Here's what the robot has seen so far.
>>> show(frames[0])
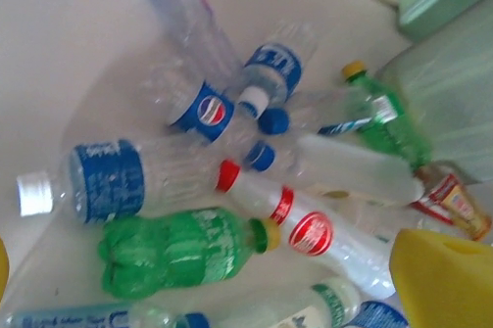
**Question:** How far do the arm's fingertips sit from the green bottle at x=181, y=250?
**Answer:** 211 millimetres.

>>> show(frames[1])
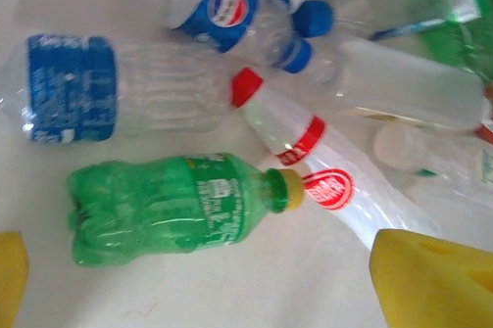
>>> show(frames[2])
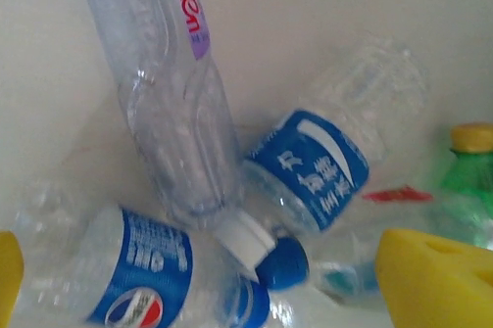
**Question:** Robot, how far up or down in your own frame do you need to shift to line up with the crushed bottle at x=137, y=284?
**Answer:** Down 75 millimetres.

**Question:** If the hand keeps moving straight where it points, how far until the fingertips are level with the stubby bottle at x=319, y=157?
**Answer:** 104 millimetres.

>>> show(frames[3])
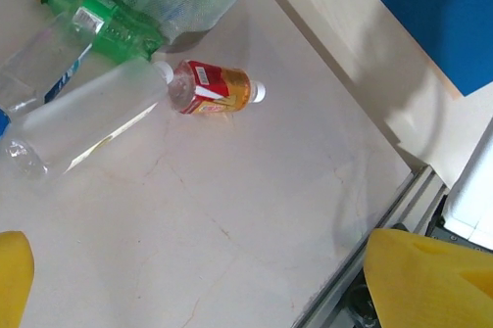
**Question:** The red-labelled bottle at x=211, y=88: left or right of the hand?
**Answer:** Right.

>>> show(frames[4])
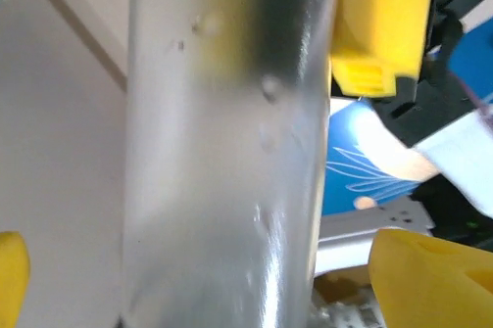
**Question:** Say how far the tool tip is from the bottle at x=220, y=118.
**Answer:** 33 millimetres.

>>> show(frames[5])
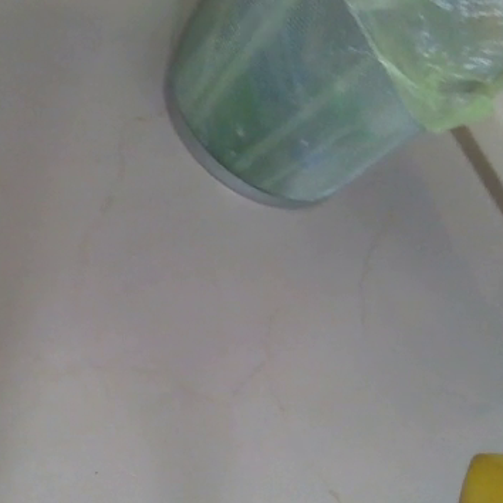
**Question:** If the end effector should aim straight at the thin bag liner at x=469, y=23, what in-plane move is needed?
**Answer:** Right 164 millimetres; up 66 millimetres.

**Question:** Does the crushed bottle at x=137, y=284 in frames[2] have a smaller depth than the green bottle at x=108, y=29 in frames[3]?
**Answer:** Yep.

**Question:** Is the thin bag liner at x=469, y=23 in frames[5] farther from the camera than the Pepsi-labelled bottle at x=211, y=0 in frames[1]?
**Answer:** Yep.

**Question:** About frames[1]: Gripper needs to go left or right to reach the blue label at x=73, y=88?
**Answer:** Left.

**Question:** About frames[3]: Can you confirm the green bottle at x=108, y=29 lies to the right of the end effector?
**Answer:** Nope.

